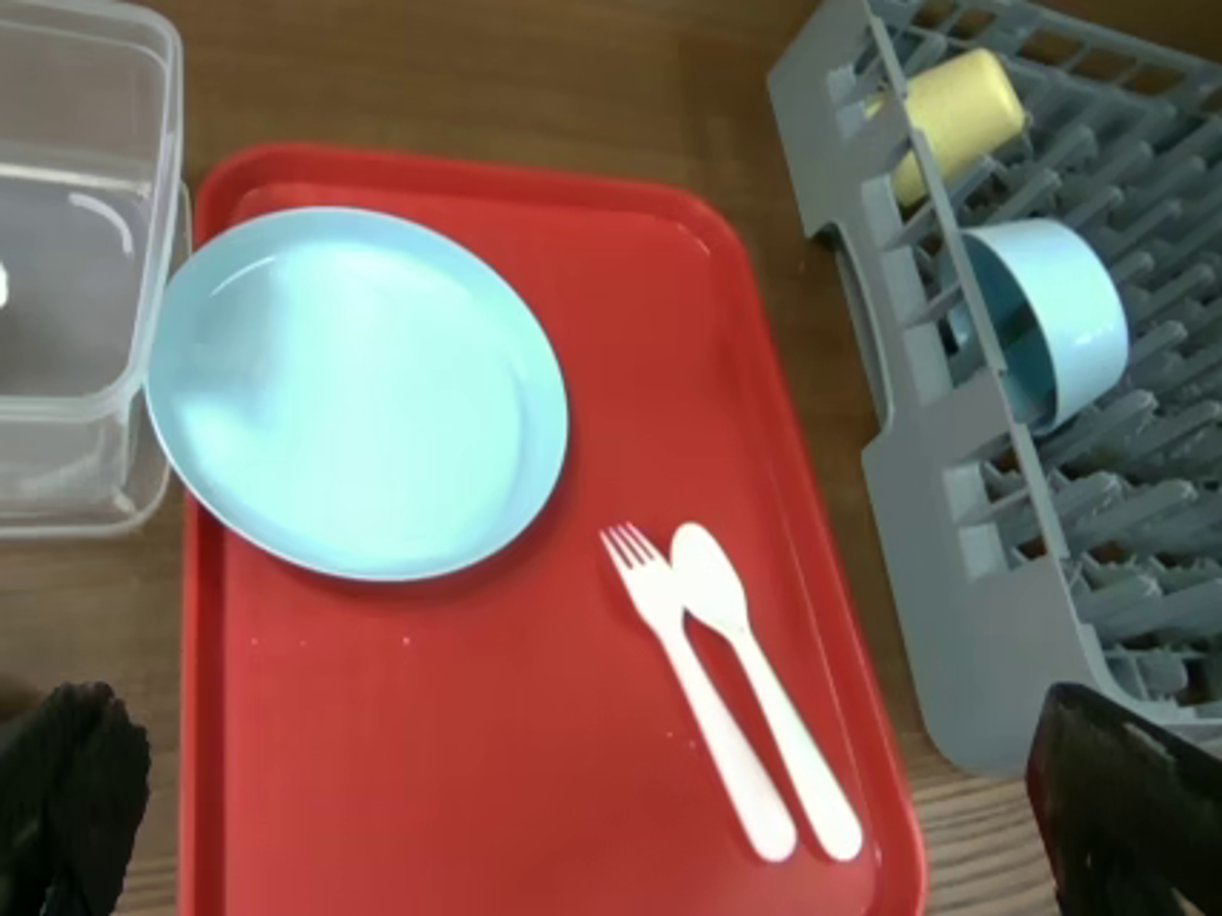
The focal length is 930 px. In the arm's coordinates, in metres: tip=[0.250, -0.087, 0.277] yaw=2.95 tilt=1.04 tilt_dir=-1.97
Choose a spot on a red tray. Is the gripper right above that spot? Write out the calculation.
Red tray: at (450, 762)
Spot straight below the gripper: (309, 896)
Offset right in the picture ≈ 0.047 m
Offset up in the picture ≈ 0.049 m
Picture right, in the arm's axes = (cos(yaw), sin(yaw)) = (cos(2.95), sin(2.95)) = (-0.982, 0.190)
Picture up, in the arm's axes = (-sin(yaw), cos(yaw)) = (-0.190, -0.982)
Move = offset right × picture right + offset up × picture up = 0.047 × (-0.982, 0.190) + 0.049 × (-0.190, -0.982) = (-0.055, -0.039) m
Target = tip + move = (0.250, -0.087) + (-0.055, -0.039) = (0.195, -0.126) m
Distance to move = √((-0.055)² + (-0.039)²) = 0.067 m
Lined up (within 0.02 m)? 0.067 ≥ 0.02, so no
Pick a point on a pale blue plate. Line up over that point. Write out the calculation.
Pale blue plate: at (353, 373)
Spot straight below the gripper: (309, 896)
Offset right in the picture ≈ -0.014 m, ignoring height (the point only appears right of the landing spot because of the viewpoint)
Offset up in the picture ≈ 0.216 m
Picture right, in the arm's axes = (cos(yaw), sin(yaw)) = (cos(2.95), sin(2.95)) = (-0.982, 0.190)
Picture up, in the arm's axes = (-sin(yaw), cos(yaw)) = (-0.190, -0.982)
Move = offset right × picture right + offset up × picture up = -0.014 × (-0.982, 0.190) + 0.216 × (-0.190, -0.982) = (-0.027, -0.215) m
Target = tip + move = (0.250, -0.087) + (-0.027, -0.215) = (0.223, -0.302) m
Distance to move = √((-0.027)² + (-0.215)²) = 0.217 m
Lined up before moving (within 0.02 m)? 0.217 ≥ 0.02, so no
